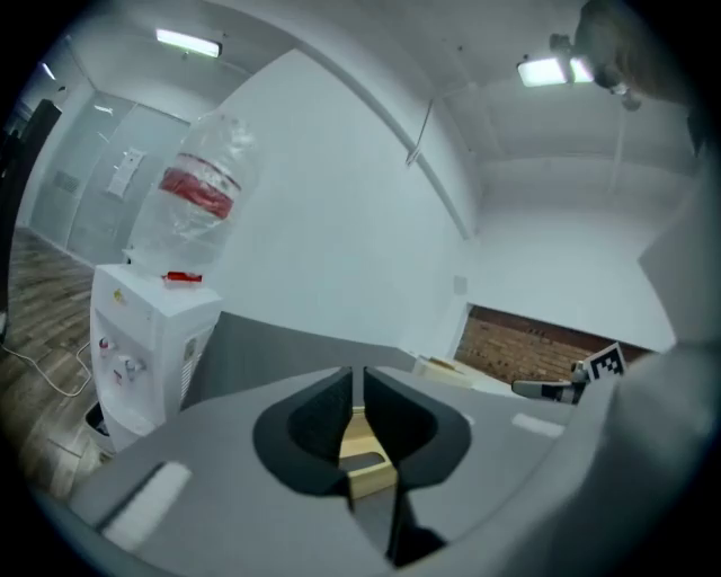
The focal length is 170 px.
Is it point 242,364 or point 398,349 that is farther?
point 398,349

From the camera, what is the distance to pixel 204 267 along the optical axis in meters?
0.353

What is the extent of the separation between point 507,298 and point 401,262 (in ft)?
3.846

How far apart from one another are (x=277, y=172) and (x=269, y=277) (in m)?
0.415

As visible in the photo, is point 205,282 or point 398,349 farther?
point 398,349

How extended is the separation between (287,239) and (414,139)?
1.029m

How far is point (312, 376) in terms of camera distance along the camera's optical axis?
8.8 centimetres

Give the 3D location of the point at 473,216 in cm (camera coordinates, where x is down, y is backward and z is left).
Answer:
(-77.4, -157.9, -128.6)

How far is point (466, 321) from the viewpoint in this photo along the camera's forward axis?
5.250ft

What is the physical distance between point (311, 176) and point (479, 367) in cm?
200.2

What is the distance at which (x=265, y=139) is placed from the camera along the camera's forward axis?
19.35 inches

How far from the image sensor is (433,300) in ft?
4.509

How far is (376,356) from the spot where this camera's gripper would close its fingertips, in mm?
774

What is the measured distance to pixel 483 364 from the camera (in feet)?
4.401

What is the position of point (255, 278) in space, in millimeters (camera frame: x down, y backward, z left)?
(-33, -597, 385)

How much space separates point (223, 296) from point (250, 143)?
51.1 cm

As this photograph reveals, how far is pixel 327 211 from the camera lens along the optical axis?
710 millimetres

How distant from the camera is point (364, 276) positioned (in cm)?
89.8

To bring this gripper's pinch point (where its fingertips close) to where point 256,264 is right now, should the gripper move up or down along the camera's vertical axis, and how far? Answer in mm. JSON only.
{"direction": "up", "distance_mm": 141}

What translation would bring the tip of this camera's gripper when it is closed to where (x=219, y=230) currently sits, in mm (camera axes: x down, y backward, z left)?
(-196, -237, 348)

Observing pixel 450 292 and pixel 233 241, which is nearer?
pixel 233 241

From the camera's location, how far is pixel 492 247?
149.5cm

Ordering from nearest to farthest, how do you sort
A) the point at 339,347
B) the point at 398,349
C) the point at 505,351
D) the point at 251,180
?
the point at 251,180 → the point at 339,347 → the point at 398,349 → the point at 505,351

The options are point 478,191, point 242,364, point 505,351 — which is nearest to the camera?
point 242,364

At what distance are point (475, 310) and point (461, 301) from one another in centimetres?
21.7

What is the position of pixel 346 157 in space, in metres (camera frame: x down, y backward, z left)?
(-0.624, -0.701, 0.046)

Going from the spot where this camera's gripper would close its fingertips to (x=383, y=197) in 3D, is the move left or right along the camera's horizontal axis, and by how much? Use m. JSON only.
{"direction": "right", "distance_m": 0.143}
